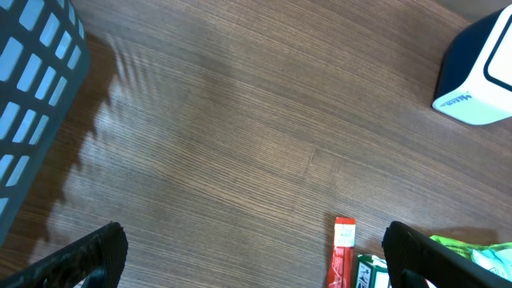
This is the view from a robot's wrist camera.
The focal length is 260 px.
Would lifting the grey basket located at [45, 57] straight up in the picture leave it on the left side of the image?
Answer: yes
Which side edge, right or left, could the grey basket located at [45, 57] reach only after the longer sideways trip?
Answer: right
